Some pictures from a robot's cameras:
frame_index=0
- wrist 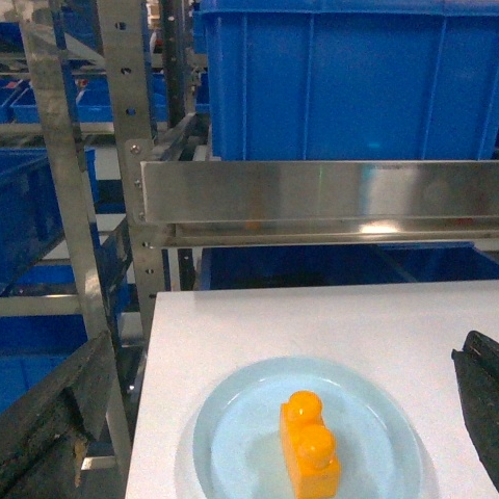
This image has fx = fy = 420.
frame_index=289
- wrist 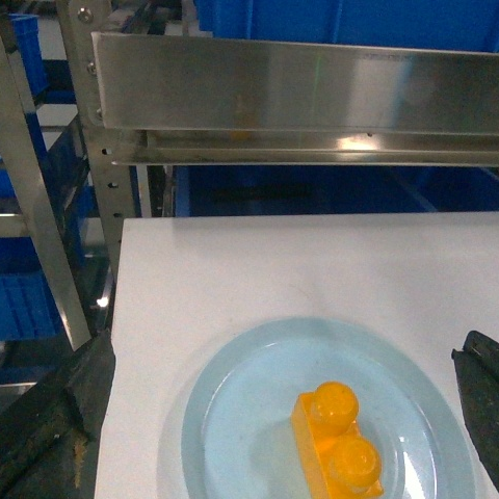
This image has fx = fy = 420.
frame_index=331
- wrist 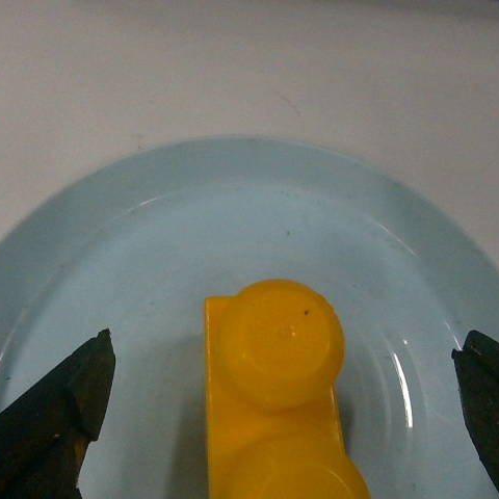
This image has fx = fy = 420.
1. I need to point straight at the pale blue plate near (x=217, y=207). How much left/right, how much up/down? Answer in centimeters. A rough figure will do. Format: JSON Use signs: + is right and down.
{"right_cm": -2, "down_cm": -1}
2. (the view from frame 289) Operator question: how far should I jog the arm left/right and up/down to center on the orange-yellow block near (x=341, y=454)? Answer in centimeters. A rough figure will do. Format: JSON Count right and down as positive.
{"right_cm": 4, "down_cm": 13}
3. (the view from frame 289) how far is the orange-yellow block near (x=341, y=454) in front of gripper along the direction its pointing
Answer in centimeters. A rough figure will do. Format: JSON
{"answer_cm": 6}
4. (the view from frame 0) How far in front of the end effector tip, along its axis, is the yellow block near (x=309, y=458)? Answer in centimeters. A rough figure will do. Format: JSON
{"answer_cm": 10}
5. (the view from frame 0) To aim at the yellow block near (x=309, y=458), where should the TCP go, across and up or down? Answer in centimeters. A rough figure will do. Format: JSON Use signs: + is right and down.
{"right_cm": 4, "down_cm": 20}
